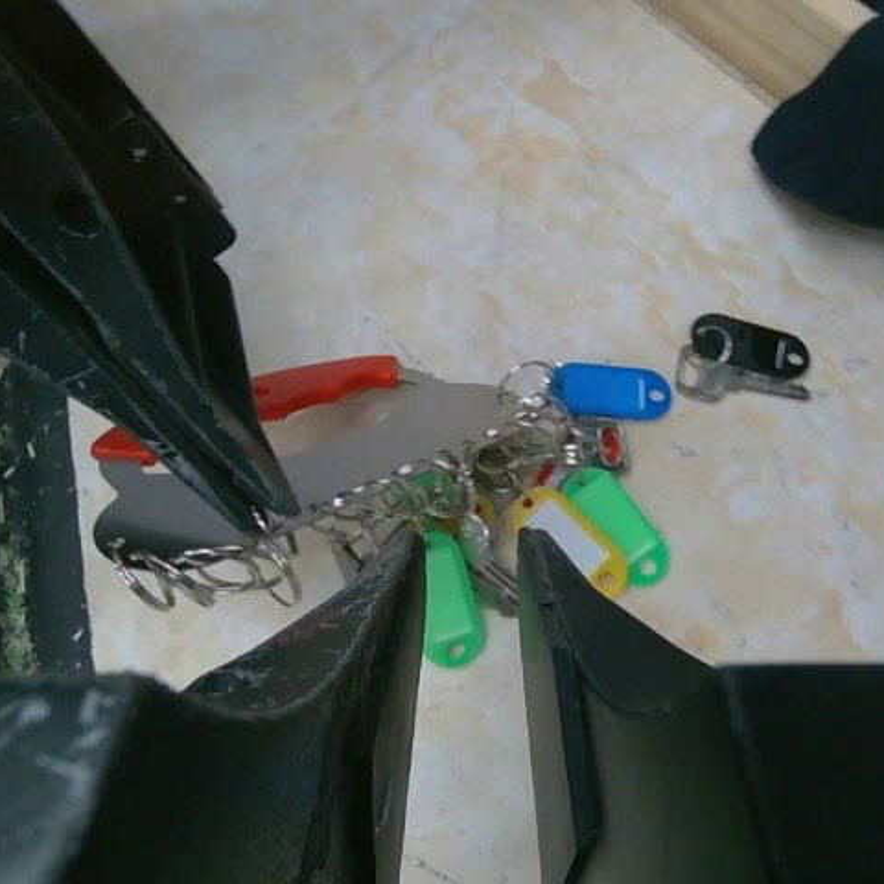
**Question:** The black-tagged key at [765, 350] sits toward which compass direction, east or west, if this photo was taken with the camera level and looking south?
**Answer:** west

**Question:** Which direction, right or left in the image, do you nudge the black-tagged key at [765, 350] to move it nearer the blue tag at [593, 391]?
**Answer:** left

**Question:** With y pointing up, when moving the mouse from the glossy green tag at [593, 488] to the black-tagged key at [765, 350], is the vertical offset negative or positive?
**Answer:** positive

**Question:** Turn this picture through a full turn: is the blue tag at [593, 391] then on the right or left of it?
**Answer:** right

